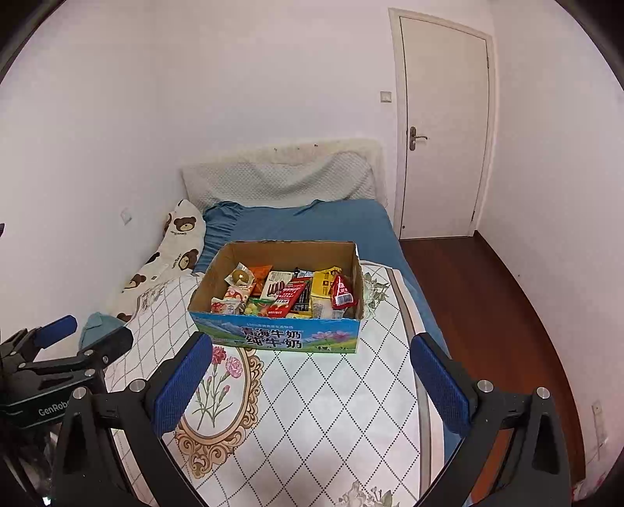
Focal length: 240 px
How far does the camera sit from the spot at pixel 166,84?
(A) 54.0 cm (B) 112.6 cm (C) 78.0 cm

(B)

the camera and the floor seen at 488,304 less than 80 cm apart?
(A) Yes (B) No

(B)

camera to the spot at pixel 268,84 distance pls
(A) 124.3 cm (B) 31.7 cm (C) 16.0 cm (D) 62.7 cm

(A)

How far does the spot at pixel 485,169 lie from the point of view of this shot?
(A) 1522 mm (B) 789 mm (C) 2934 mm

(A)

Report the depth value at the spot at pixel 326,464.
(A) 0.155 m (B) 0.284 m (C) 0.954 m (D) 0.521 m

(B)

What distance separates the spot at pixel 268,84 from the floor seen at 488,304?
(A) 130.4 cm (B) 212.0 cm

(B)

